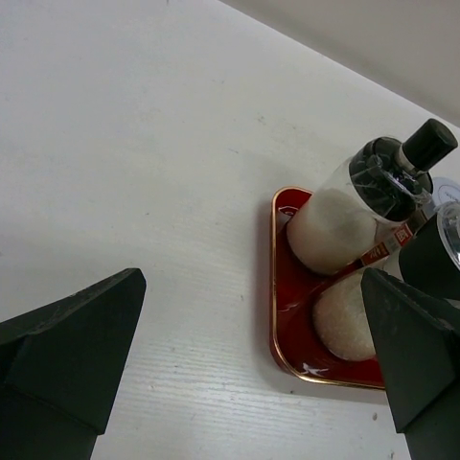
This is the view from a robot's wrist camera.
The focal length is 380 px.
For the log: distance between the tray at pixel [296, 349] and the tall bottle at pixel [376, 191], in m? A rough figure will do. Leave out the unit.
0.13
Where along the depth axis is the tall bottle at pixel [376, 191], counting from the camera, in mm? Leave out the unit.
242
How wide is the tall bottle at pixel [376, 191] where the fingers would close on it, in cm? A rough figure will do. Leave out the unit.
6
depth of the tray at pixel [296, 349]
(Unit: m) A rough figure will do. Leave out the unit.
0.27
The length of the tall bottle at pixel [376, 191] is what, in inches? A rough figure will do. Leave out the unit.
6
